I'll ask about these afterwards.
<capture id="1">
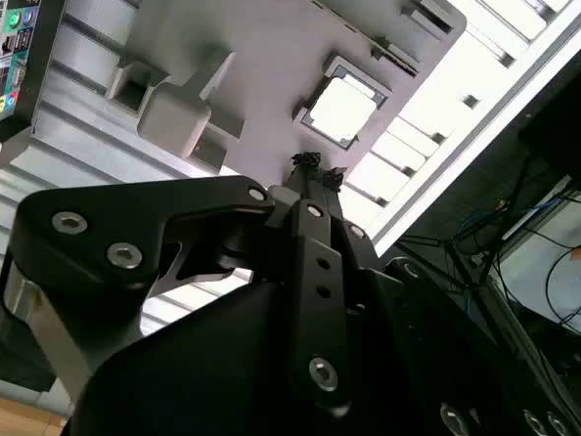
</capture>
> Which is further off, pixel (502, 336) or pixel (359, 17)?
Pixel (502, 336).
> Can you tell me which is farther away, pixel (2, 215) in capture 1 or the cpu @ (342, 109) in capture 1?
Pixel (2, 215) in capture 1.
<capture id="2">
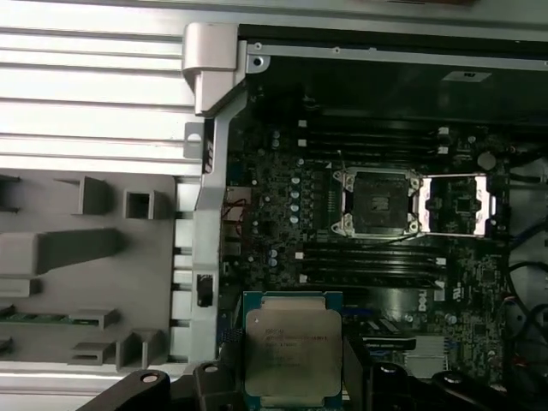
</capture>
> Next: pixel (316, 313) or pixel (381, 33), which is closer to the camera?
Pixel (316, 313).
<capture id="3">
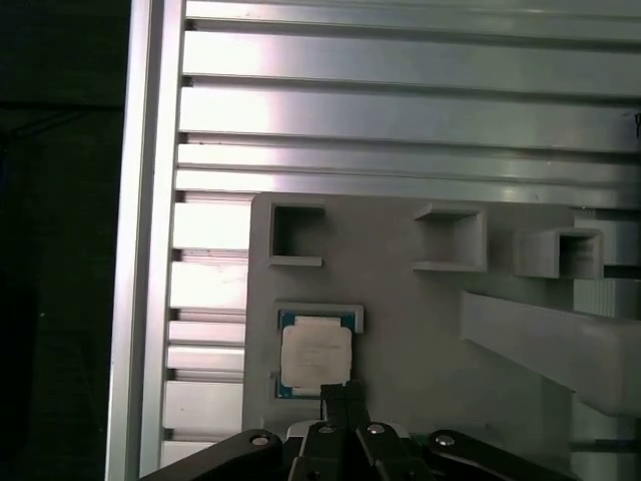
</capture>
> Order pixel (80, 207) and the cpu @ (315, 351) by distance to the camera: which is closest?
The cpu @ (315, 351).
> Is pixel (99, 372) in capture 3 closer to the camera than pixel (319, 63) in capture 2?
No.
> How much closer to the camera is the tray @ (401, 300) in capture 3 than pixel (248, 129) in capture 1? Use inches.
2.9 inches.
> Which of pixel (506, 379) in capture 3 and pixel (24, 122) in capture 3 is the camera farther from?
Pixel (24, 122) in capture 3.
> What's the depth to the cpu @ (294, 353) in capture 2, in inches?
5.9 inches.
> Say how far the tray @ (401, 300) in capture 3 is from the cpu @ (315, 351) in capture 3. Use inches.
2.6 inches.
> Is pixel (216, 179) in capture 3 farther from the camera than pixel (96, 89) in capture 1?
No.
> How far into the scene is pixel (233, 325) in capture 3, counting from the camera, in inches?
10.6 inches.
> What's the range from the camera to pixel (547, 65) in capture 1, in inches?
12.4 inches.
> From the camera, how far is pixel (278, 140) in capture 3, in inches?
10.8 inches.
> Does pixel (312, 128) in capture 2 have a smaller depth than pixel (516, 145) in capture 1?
Yes.
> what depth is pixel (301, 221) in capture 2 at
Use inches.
14.2 inches.
